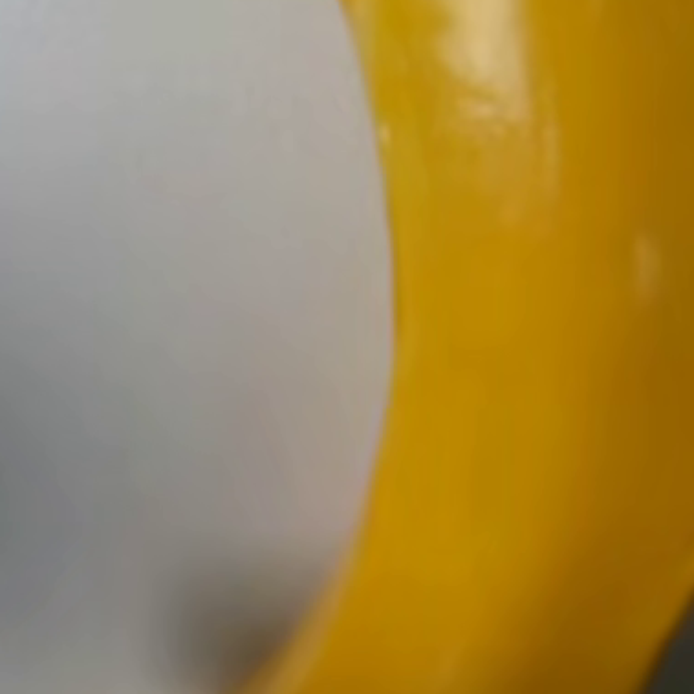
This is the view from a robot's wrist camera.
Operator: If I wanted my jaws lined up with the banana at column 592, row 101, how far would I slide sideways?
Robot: 0.013m right
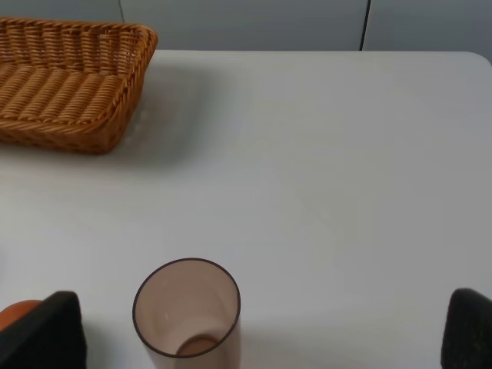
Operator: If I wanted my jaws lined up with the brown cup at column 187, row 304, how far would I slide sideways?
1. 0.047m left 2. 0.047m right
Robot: 1
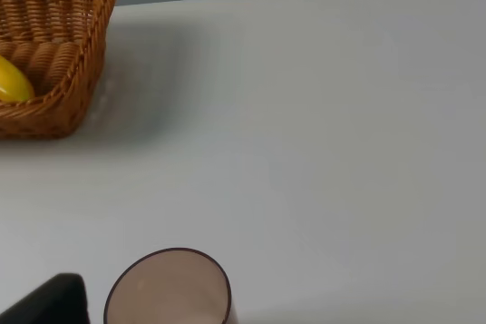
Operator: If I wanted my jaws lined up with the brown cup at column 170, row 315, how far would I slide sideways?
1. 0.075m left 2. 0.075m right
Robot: 1
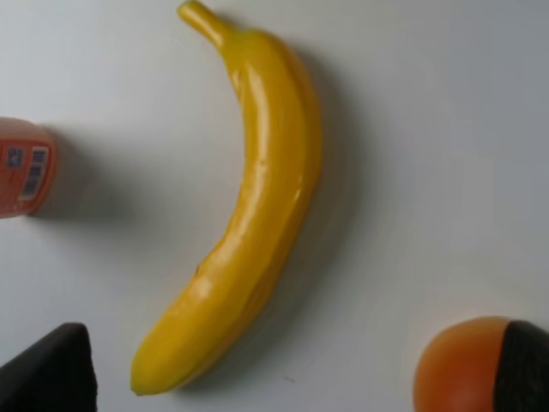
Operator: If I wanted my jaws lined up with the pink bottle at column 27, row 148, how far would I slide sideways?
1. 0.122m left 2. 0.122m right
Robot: 1
